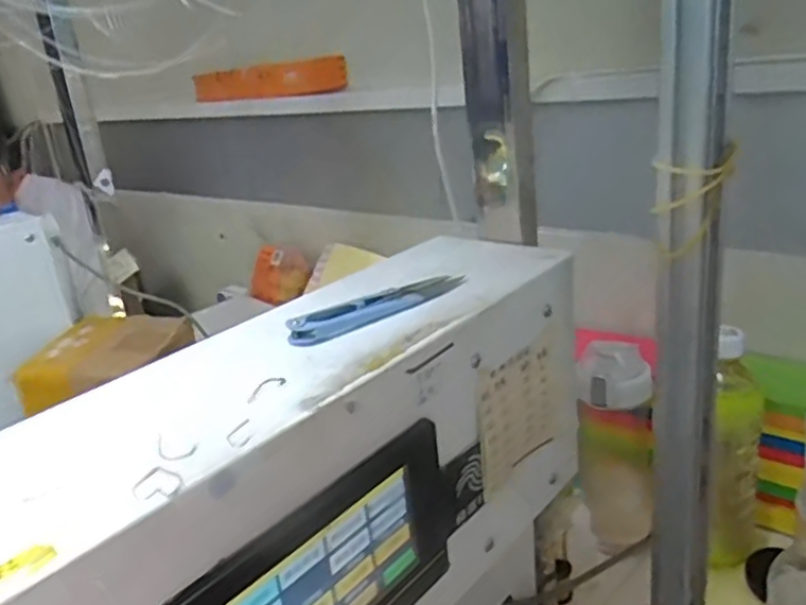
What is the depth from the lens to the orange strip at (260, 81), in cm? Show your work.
Opposite edges: (194, 91), (347, 71)
Physical size across the view ≈ 21.2 cm
Size in pixels = √((347 − 194)² + (91 − 71)²) = 154 px
Focal length ≈ 680 px
Depth = focal length × physical size ÷ size in pixels = 680 × 21.2 ÷ 154 = 93.6 cm
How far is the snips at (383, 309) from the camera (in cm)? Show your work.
Opposite edges: (288, 336), (464, 280)
Physical size across the view ≈ 8.9 cm
Size in pixels = √((464 − 288)² + (336 − 280)²) = 185 px
Depth = focal length × physical size ÷ size in pixels = 680 × 8.9 ÷ 185 = 32.7 cm
